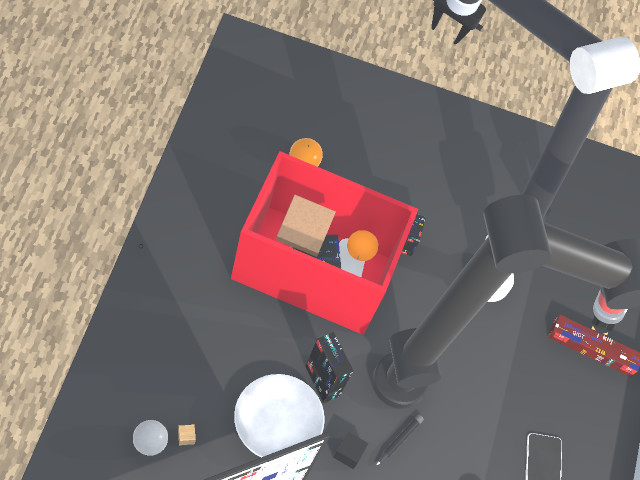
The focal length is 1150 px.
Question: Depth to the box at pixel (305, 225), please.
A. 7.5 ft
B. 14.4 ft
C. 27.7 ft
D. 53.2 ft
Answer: A.

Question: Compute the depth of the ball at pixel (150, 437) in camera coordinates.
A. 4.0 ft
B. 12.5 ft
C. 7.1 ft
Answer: C.

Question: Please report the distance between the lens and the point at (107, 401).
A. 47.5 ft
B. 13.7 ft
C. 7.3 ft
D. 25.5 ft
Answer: C.

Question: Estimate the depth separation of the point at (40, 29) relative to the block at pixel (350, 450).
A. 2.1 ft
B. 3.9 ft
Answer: B.

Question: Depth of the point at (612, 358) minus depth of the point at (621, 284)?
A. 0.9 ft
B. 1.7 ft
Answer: B.

